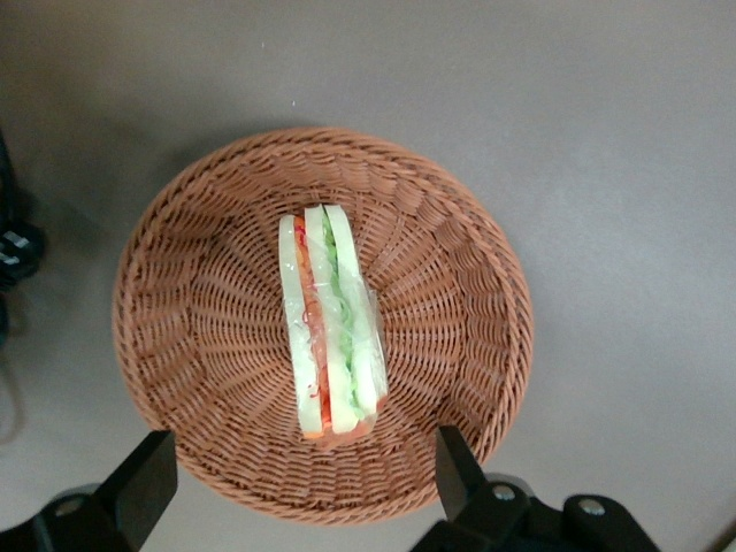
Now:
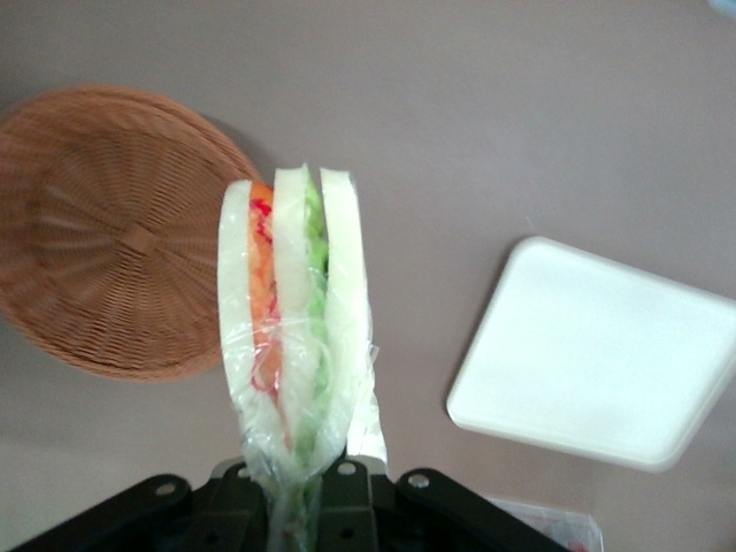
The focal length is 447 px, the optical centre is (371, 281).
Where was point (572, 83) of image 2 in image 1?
out of view
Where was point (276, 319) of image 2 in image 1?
moved
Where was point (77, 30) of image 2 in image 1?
[327, 53]
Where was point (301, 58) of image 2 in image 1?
[610, 136]
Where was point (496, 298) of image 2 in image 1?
out of view
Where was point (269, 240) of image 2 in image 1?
moved
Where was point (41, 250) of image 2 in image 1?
[197, 315]
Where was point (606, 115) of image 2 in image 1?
out of view
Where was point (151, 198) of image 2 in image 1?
hidden
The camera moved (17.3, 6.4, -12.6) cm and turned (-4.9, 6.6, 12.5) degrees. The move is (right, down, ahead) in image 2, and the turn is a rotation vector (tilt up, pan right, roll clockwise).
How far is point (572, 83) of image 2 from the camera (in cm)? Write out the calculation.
Match in image 1: out of view, so can't triangulate
Estimated depth ≈ 48.1 cm
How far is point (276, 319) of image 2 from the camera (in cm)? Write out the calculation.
Match in image 1: it moved, so can't triangulate
Estimated depth ≈ 12.1 cm
